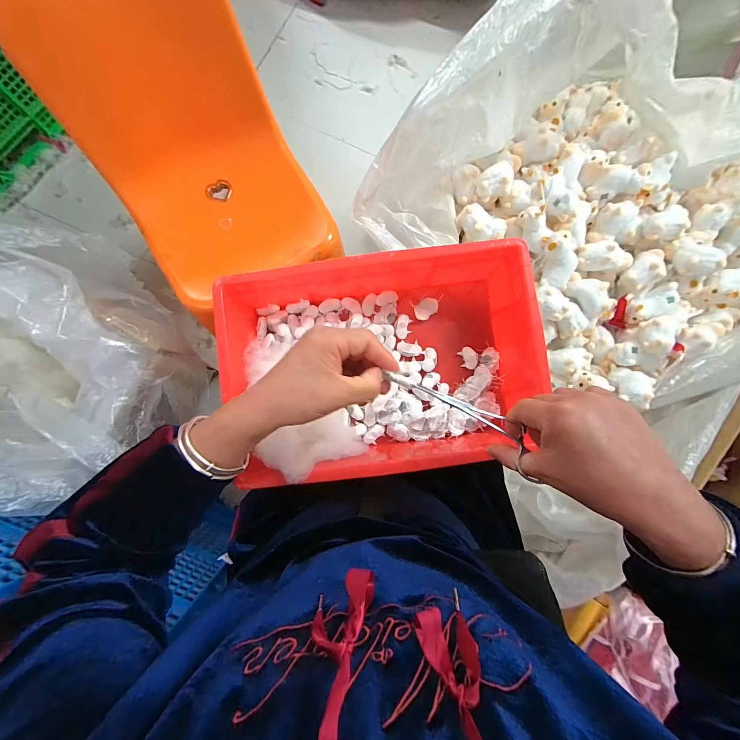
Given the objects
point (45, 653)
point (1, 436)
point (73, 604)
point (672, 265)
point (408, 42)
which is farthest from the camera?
point (408, 42)

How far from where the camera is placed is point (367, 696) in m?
0.196

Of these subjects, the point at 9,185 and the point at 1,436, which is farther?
the point at 9,185

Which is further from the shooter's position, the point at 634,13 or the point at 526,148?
the point at 526,148

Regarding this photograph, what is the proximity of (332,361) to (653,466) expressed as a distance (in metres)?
0.242

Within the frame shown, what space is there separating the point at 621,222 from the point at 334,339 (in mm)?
870

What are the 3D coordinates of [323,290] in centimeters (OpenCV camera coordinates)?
(-6.5, -11.0, 44.4)

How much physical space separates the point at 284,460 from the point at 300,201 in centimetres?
51.6

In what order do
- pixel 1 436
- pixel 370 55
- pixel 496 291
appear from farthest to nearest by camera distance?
pixel 370 55
pixel 1 436
pixel 496 291

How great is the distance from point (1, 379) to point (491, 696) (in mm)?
829

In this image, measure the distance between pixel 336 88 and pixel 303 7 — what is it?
0.330 meters

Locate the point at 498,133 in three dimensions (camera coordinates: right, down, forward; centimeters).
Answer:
(25.8, -47.5, 64.4)

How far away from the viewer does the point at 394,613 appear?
250 mm

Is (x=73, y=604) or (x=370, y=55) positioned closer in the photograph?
(x=73, y=604)

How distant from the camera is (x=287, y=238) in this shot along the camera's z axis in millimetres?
614

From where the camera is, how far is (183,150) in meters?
0.575

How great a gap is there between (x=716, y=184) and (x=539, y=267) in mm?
567

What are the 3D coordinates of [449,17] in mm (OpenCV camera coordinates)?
(265, -1180, 1073)

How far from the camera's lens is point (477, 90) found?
545 millimetres

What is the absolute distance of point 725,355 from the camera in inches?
28.61

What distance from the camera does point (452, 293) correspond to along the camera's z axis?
0.455 m

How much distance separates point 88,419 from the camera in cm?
54.3

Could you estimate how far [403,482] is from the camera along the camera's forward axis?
17.50 inches
